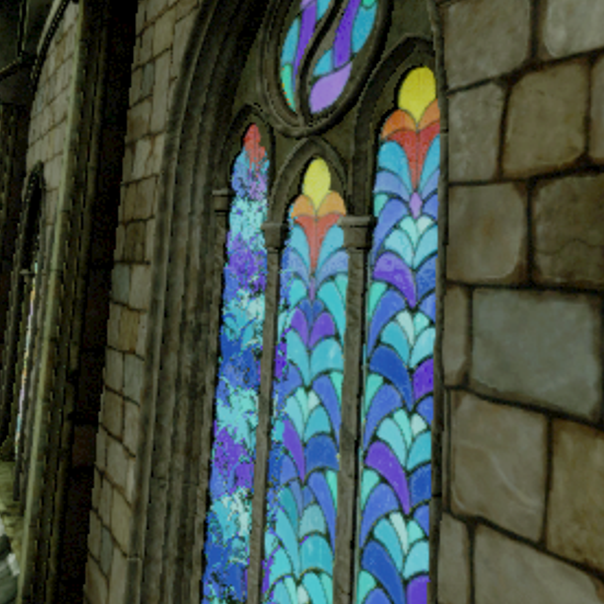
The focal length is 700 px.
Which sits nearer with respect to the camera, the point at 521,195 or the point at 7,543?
the point at 521,195

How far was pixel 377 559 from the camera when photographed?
31.4m

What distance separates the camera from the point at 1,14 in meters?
15.9

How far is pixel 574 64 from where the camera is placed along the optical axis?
2.15 metres

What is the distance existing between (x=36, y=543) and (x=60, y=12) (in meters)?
7.20

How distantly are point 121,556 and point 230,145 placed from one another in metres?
3.23

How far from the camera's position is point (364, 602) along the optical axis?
99.8ft

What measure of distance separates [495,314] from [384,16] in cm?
188

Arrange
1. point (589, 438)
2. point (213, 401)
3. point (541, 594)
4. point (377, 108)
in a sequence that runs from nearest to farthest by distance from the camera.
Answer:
point (589, 438)
point (541, 594)
point (377, 108)
point (213, 401)

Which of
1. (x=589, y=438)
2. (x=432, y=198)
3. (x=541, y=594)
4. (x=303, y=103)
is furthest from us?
(x=432, y=198)

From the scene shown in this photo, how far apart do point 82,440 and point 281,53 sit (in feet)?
12.6

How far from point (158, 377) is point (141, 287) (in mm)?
740

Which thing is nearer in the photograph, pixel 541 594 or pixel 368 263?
pixel 541 594

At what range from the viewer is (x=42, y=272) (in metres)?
9.27

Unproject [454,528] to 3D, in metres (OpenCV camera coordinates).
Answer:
(0.49, 0.73, 2.61)

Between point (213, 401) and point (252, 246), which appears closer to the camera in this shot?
point (213, 401)

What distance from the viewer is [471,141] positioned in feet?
8.30

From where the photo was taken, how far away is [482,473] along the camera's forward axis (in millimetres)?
2509

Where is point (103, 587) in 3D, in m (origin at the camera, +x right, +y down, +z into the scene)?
(-1.62, 2.22, 5.97)

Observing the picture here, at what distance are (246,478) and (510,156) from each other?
415 centimetres

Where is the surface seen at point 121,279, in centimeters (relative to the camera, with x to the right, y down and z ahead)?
(-161, -22, 611)

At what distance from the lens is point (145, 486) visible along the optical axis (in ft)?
17.9

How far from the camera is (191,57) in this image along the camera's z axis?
507 centimetres
